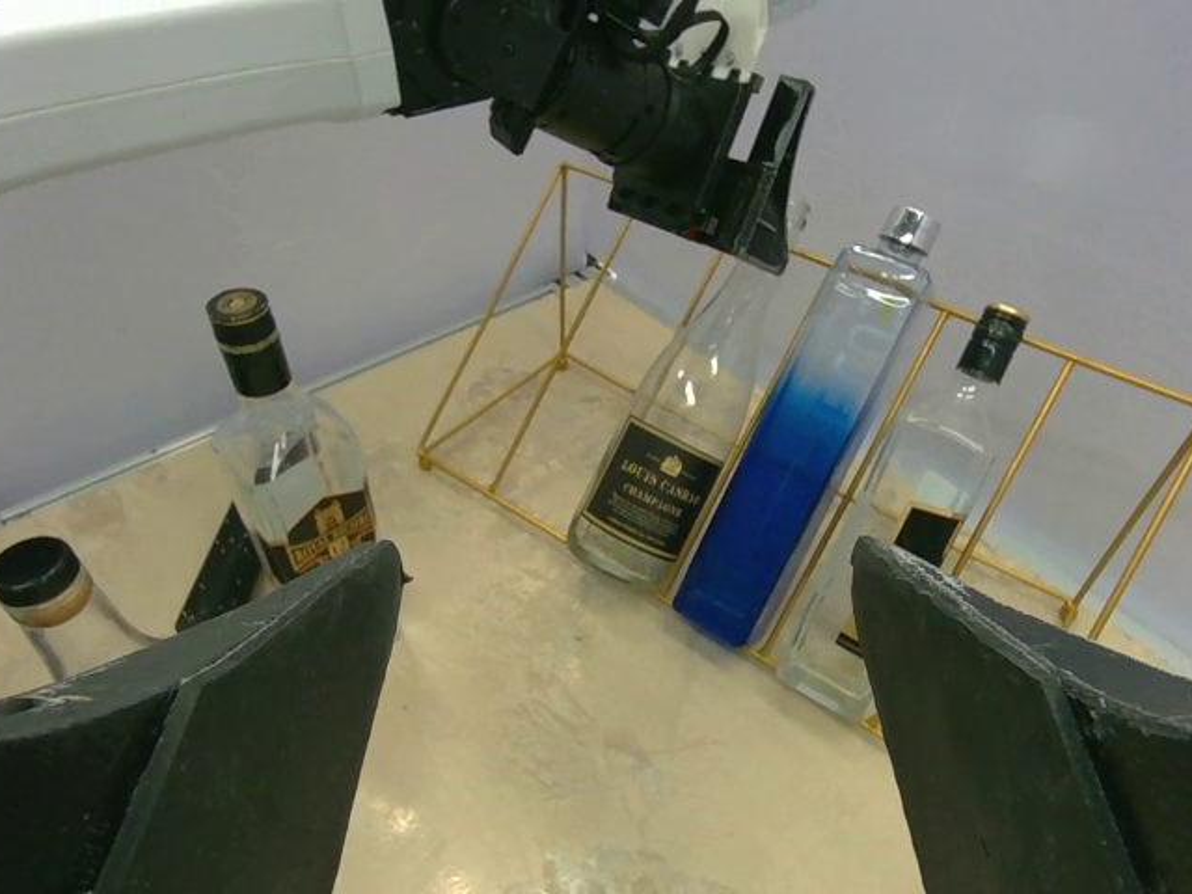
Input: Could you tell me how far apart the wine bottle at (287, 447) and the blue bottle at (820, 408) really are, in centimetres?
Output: about 32.5cm
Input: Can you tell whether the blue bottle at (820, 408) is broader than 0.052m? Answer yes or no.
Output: yes
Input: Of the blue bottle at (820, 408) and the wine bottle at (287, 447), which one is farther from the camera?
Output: the blue bottle
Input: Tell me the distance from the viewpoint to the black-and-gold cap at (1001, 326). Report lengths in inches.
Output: about 20.0in
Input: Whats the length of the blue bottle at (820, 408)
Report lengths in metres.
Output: about 0.313m
